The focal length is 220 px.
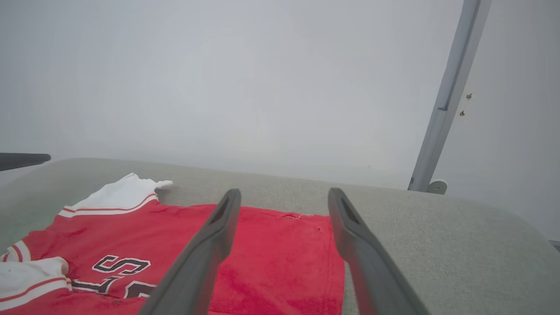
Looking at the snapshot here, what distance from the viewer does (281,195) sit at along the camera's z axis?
36.2 centimetres

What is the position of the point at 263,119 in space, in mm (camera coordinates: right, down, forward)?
(-43, -94, 552)

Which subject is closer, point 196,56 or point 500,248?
point 500,248

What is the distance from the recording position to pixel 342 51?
44.5 centimetres

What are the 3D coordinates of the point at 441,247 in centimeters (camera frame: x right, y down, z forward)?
(20.5, 11.7, 27.0)

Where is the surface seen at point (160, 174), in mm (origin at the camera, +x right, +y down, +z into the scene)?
(-240, 36, 431)

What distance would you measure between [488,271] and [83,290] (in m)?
0.455

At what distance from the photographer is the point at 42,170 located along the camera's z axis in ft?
1.544

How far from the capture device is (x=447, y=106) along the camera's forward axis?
0.466 meters

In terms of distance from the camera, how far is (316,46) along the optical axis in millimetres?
449

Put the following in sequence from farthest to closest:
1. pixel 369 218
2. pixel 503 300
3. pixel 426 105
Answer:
pixel 426 105 > pixel 369 218 > pixel 503 300

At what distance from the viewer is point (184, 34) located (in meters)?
0.486

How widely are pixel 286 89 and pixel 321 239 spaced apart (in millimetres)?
350

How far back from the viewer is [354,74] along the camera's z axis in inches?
18.21

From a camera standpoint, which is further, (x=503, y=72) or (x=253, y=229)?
(x=503, y=72)

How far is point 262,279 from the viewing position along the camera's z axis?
0.230 m

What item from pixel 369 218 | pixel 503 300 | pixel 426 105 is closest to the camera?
pixel 503 300

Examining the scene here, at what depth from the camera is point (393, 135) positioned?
0.509 meters

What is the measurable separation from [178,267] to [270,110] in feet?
1.628

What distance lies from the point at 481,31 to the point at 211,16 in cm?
53.5

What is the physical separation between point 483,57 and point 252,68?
1.550 feet

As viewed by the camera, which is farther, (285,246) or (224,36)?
(224,36)

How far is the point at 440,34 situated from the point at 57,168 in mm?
859
